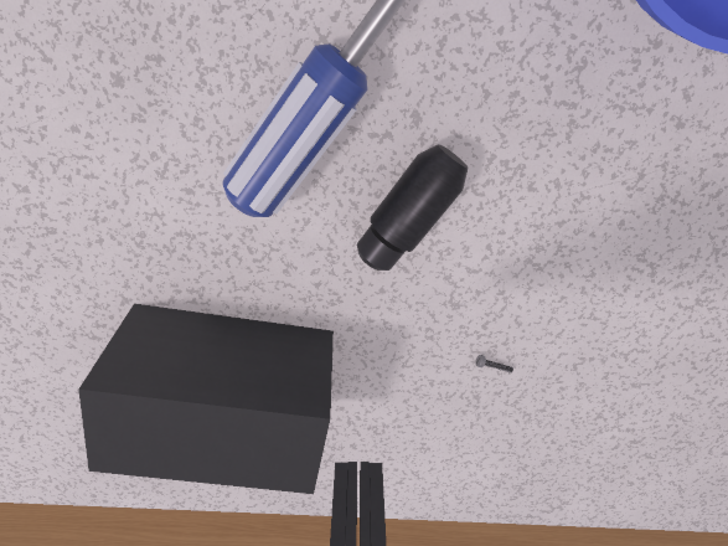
camera to the plug at (412, 206) distance pls
(a) 305 millimeters (b) 99 millimeters (c) 174 millimeters
c

Let me know the depth of the block at (210, 400).
(a) 87 millimeters (b) 176 millimeters (c) 21 millimeters (d) 42 millimeters
b

Of the screwdriver at (308, 113) and the bolt at (486, 362), which has the smaller depth?
(a) the screwdriver (b) the bolt
a

Let me know the depth of the spot at pixel (113, 44).
(a) 83 millimeters (b) 163 millimeters
b

At what distance from the camera does the spot at pixel (710, 259) appear?
(a) 112 millimeters (b) 212 millimeters (c) 402 millimeters
b

So how far is the block at (210, 400) from the screwdriver at (308, 113)?
(a) 103 millimeters (b) 69 millimeters (c) 156 millimeters
a

In this image, which is closer: the spot at pixel (154, 531) or the spot at pixel (427, 250)?
(a) the spot at pixel (154, 531) (b) the spot at pixel (427, 250)
b

From the camera's point of view, which is nearer: the spot at pixel (46, 111) or the spot at pixel (55, 509)?
(a) the spot at pixel (46, 111) (b) the spot at pixel (55, 509)
a

